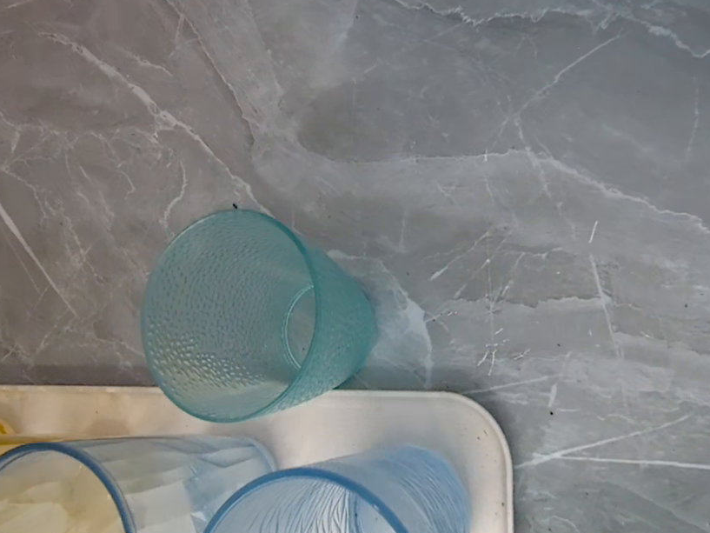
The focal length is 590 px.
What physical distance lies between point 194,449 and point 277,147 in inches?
7.06

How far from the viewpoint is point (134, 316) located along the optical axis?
0.39 meters

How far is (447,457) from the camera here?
30.7 cm

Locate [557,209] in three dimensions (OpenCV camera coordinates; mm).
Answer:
(111, -29, 312)

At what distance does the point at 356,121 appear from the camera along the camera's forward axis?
0.36 m

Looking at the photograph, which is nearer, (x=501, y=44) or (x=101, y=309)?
(x=501, y=44)

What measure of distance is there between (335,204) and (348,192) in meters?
0.01

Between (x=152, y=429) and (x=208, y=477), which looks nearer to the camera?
(x=208, y=477)

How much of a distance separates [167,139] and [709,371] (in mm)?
348

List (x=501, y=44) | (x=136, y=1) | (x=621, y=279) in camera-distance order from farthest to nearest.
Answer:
(x=136, y=1) → (x=501, y=44) → (x=621, y=279)

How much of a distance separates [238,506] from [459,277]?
0.574 feet

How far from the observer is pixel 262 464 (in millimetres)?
330

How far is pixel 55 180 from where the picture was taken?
42.6 centimetres

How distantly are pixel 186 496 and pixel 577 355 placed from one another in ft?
0.65

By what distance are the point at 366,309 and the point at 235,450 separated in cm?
9.7

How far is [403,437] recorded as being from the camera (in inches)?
12.48

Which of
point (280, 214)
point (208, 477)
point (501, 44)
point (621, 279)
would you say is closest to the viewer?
point (208, 477)

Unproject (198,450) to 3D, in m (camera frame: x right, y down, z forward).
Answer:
(-0.073, 0.081, 0.282)

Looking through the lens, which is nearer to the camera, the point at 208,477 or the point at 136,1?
the point at 208,477

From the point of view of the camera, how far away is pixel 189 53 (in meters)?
0.41

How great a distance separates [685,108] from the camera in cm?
29.8

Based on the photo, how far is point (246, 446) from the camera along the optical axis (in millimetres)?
328

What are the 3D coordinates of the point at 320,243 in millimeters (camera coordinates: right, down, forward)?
(-20, -14, 355)
